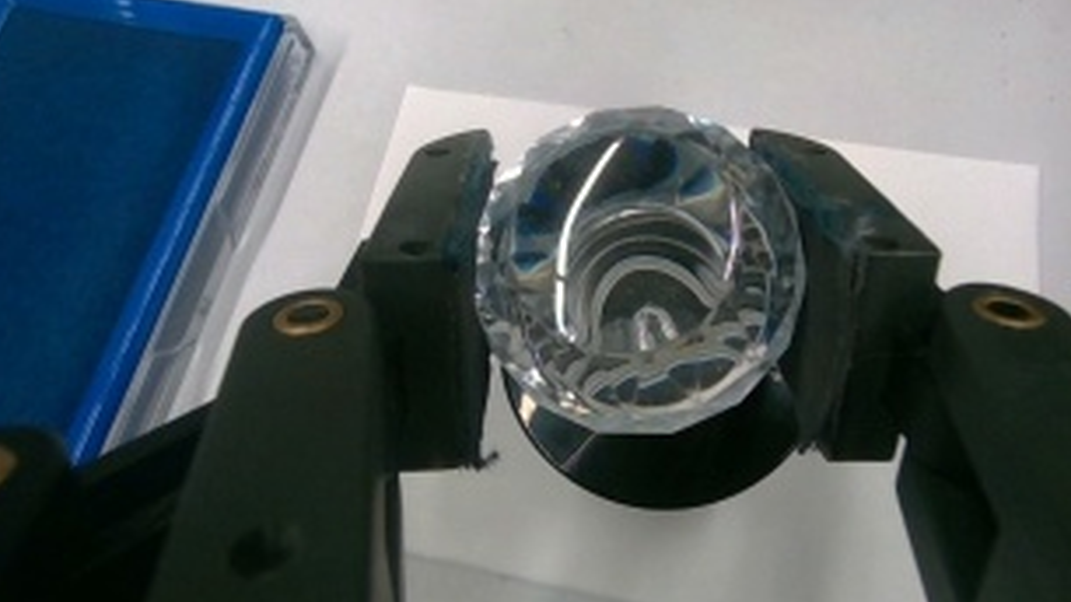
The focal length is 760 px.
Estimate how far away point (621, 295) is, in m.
0.10
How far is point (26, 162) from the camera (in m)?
0.17
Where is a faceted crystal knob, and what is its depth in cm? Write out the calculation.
Position in the image: (638, 253)
Edge pixels: (640, 110), (640, 432)
Apparent size = 432 − 110 = 322 px
Physical size ≈ 4.2 cm
Distance = focal length × physical size / apparent size = 760 × 4.2 / 322 = 9.9 cm
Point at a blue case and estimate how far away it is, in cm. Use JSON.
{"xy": [43, 218], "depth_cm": 16.9}
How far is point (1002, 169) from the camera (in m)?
0.17
